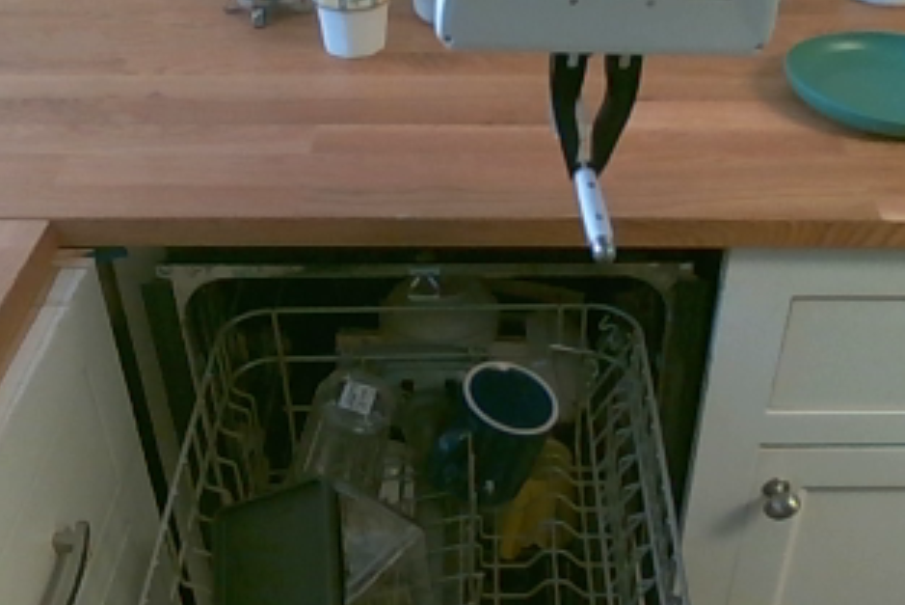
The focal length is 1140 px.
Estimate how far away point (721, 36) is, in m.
0.675
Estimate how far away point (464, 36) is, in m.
0.669
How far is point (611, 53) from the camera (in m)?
0.689
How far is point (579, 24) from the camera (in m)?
0.666
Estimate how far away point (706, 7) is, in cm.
66.1
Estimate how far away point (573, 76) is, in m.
0.700
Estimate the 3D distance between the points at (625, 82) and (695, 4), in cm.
6.6
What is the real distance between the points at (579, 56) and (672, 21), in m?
0.058
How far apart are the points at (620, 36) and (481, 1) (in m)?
0.085
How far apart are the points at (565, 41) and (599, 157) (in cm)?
9.5
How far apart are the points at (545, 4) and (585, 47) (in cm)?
3.9
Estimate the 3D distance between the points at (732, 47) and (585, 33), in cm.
9.0
